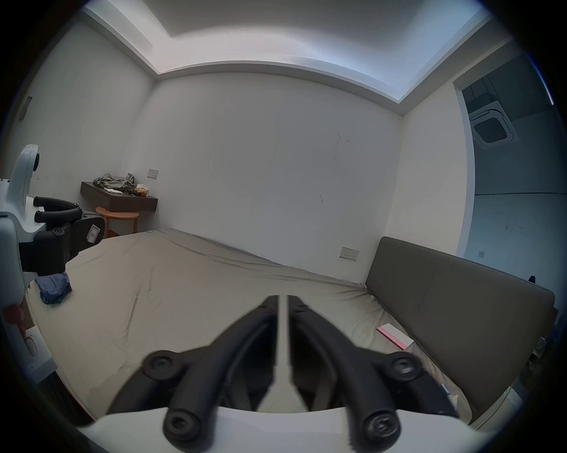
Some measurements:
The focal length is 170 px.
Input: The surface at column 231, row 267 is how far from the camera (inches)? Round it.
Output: ~43 inches.
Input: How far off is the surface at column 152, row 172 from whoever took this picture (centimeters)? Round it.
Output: ~144 centimeters.
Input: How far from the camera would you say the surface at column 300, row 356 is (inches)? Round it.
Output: ~3 inches.
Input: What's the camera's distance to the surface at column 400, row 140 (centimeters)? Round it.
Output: ~132 centimeters.
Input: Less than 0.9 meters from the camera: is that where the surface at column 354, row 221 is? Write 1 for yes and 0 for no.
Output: 0
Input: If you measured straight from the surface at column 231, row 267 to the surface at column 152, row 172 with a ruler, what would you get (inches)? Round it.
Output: ~58 inches.
